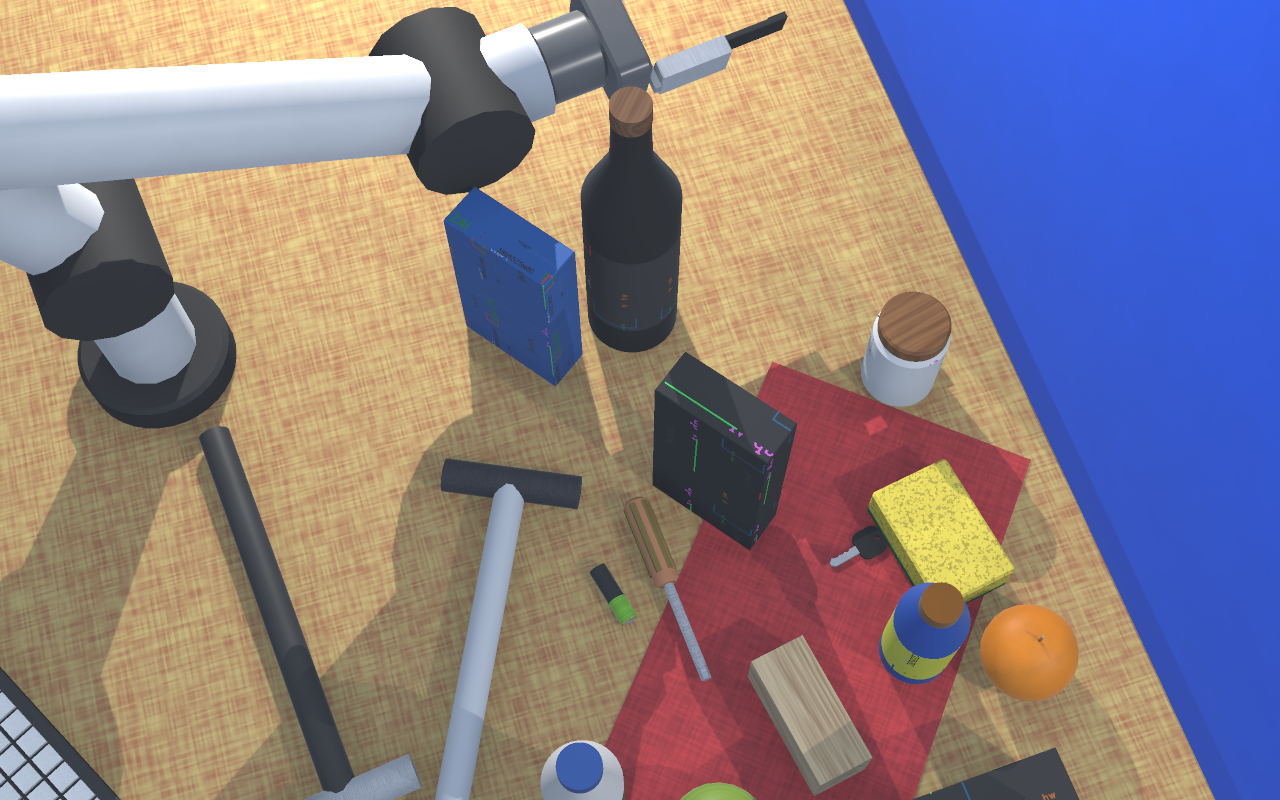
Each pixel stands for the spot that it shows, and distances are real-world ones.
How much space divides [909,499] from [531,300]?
33.4cm

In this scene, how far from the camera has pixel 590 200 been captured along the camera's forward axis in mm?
1123

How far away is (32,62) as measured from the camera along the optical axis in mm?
1416

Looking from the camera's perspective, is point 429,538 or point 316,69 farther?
point 429,538

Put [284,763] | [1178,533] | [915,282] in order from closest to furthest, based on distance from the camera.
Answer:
[284,763] → [915,282] → [1178,533]

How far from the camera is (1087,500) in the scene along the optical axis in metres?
1.670

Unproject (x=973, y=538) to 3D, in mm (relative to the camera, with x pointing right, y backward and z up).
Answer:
(259, -1187, -107)

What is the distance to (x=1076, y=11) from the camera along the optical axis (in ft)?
4.534

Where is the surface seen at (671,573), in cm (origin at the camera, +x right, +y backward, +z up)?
(2.4, -119.0, -13.5)

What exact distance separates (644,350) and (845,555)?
24.3cm

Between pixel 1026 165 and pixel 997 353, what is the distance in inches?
14.35

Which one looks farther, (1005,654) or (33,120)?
(1005,654)

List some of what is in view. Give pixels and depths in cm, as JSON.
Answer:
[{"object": "bottle", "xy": [924, 632], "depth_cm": 108.6}, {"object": "sponge", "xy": [940, 532], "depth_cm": 118.9}]

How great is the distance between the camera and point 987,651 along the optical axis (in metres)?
1.141

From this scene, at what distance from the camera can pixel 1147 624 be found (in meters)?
1.608

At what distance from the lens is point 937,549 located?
1183mm

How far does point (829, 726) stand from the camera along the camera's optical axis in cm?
111.6

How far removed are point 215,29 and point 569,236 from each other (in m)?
0.403
